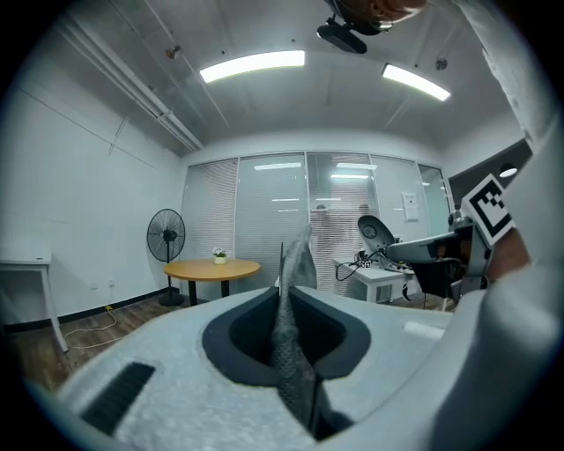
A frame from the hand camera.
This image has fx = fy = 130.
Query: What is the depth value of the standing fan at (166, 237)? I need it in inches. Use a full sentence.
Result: The standing fan at (166, 237) has a depth from the camera of 62.6 in.
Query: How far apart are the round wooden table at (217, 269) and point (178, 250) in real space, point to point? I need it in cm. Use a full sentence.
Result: The Euclidean distance from the round wooden table at (217, 269) to point (178, 250) measures 118.4 cm.
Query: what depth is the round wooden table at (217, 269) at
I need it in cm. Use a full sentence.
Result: Looking through the camera, the round wooden table at (217, 269) is about 113.5 cm away.
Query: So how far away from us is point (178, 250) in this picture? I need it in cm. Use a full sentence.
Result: The distance from the camera to point (178, 250) is 175.1 cm.
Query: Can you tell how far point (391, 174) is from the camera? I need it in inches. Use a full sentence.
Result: Point (391, 174) is at a depth of 72.2 in.
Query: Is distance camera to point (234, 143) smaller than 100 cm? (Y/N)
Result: N.
